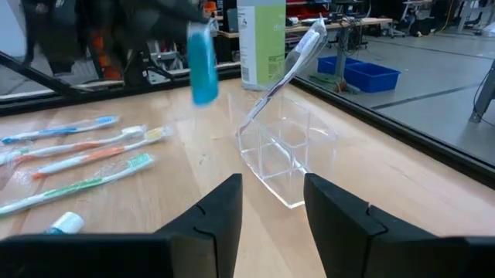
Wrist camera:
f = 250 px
1. Should the camera pan left to bring the cap at (69, 223) to the centre of the shot?
yes
2. Say someone nudges the cap at (69, 223) straight toward the middle of the picture. Would it slide right or left?
right
